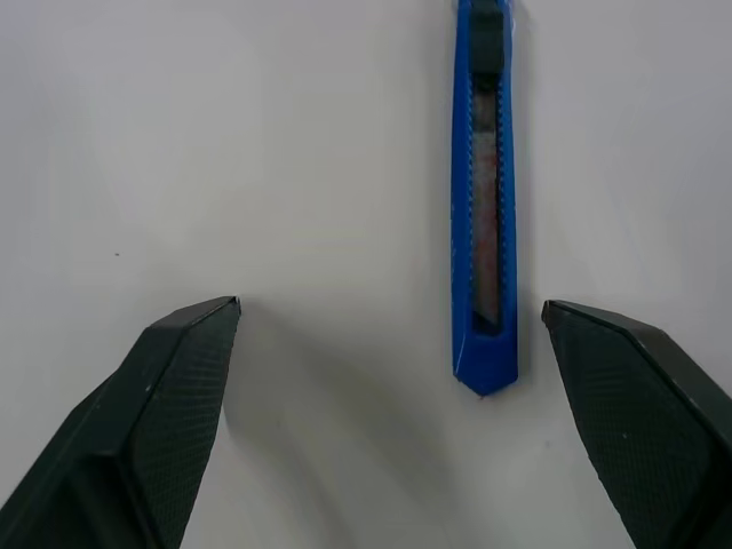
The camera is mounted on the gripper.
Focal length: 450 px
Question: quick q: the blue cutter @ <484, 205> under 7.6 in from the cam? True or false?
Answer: true

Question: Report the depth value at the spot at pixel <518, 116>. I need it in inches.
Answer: 4.4 in

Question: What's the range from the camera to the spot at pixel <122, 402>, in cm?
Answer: 6.0 cm

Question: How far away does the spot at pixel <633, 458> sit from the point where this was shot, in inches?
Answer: 2.8 in

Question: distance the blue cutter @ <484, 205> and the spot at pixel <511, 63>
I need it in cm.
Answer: 4.0 cm

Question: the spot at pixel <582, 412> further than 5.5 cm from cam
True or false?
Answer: true

